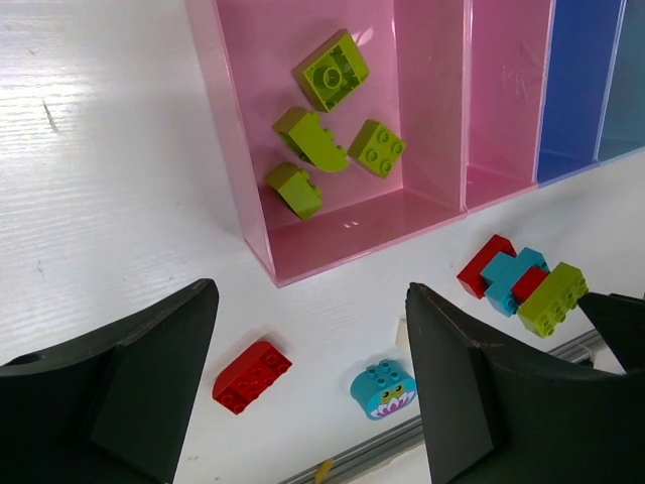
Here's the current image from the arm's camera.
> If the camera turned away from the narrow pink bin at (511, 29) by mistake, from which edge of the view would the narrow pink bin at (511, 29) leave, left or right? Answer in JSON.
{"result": "right"}
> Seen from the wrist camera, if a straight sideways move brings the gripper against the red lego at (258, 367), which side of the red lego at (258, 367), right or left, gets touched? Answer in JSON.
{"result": "right"}
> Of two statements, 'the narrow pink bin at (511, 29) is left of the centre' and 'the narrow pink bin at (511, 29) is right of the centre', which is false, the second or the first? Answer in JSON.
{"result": "the first"}
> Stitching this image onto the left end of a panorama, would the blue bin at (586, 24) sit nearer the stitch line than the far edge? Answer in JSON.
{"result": "yes"}
